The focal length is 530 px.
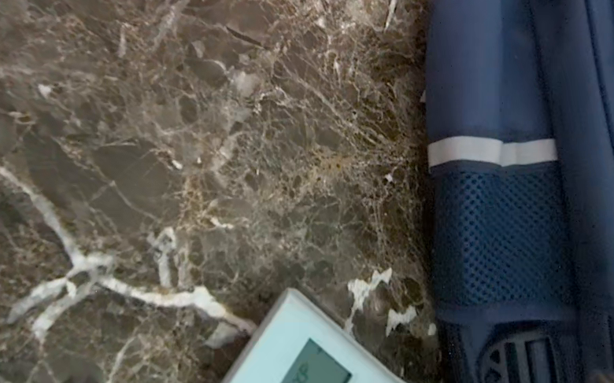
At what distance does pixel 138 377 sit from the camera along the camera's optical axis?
21.0 cm

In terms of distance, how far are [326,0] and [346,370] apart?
0.157m

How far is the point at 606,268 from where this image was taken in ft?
0.752

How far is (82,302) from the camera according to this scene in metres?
0.199

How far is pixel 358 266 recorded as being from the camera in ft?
0.861

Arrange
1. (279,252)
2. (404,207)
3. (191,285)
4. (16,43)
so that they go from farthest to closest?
1. (404,207)
2. (279,252)
3. (191,285)
4. (16,43)

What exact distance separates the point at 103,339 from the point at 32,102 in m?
0.082

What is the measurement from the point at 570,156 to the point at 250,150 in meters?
0.149

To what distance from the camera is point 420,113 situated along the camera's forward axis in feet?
0.939

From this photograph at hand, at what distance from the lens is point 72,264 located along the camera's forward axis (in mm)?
196

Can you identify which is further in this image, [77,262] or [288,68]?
[288,68]

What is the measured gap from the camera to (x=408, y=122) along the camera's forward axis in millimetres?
281

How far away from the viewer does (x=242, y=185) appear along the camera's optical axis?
0.756 feet

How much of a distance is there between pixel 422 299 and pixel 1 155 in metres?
0.201

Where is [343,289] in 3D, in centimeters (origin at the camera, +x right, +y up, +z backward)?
(1.8, -4.1, -25.8)

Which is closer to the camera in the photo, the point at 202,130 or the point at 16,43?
the point at 16,43

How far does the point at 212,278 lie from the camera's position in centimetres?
22.4

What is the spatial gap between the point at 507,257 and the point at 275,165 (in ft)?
0.376

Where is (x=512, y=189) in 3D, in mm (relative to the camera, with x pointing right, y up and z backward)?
(99, 2, -251)

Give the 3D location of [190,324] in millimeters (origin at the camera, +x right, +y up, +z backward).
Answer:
(-44, -46, -220)

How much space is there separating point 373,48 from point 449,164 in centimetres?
7.2

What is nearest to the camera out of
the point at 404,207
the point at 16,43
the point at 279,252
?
the point at 16,43
